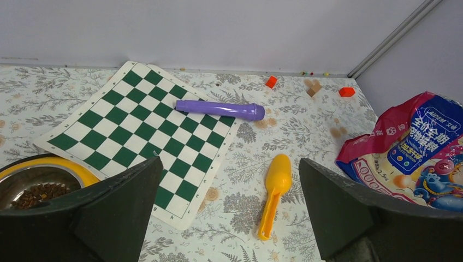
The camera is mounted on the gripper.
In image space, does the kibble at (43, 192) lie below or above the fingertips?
below
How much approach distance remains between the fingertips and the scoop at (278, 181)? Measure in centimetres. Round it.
18 centimetres
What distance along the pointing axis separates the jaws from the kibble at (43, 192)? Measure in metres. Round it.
0.10 metres
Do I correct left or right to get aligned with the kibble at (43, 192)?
left
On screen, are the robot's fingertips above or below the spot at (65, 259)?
above
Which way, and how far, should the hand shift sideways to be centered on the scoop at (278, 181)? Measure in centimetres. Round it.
11 centimetres right
